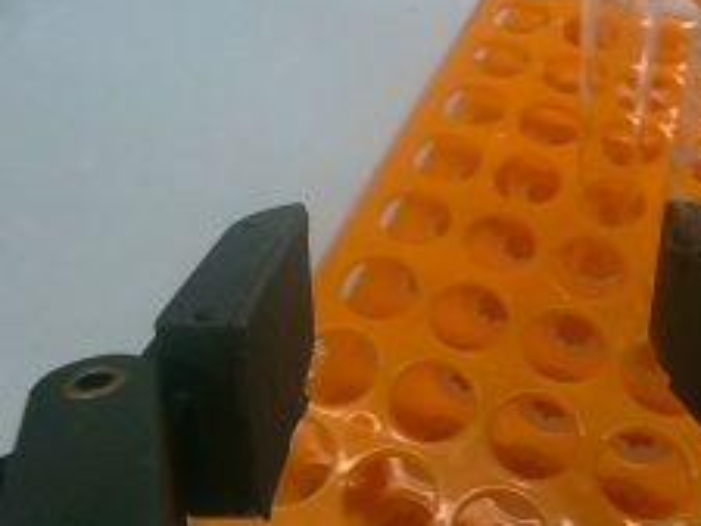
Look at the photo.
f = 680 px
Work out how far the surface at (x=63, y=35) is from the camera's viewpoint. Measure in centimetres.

32.7 centimetres

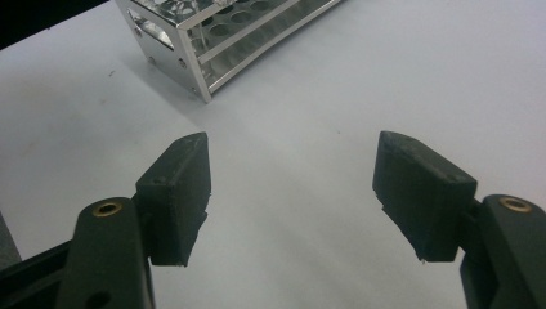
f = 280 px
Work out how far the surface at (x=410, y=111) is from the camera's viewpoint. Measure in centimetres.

21.6 centimetres

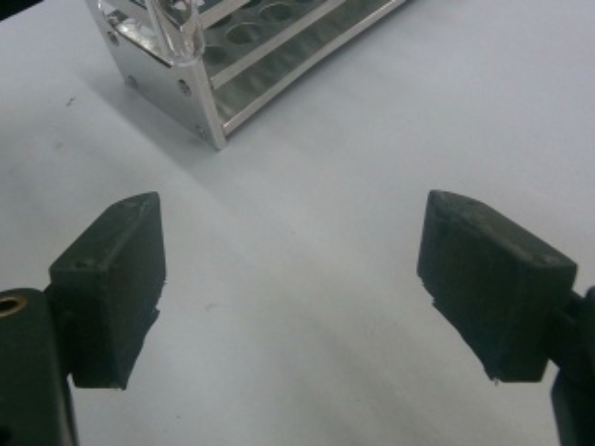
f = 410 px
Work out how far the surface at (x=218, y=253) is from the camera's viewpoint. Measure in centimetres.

18.5 centimetres

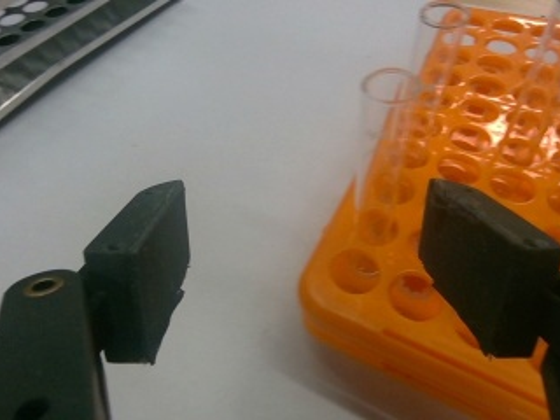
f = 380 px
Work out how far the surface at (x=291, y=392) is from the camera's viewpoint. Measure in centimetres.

16.2 centimetres

